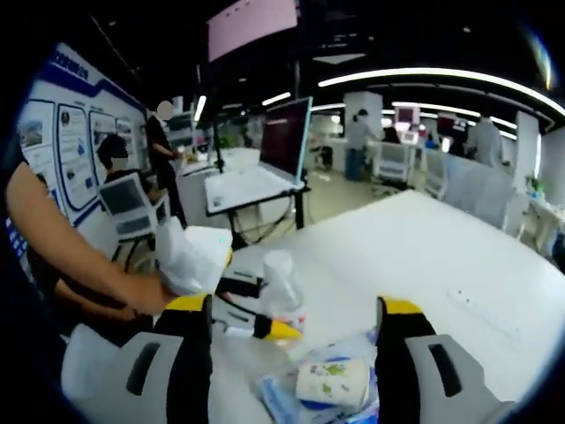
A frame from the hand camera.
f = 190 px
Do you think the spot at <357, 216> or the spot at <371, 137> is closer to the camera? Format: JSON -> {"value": "spot at <357, 216>"}
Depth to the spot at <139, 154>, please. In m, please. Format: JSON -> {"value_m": 2.95}
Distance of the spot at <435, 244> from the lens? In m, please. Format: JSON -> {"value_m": 0.45}
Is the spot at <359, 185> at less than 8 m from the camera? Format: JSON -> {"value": true}
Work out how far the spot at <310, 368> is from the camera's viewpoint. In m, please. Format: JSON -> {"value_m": 0.16}
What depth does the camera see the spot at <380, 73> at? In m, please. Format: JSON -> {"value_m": 2.91}
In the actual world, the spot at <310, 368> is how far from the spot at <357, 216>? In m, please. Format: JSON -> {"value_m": 0.55}
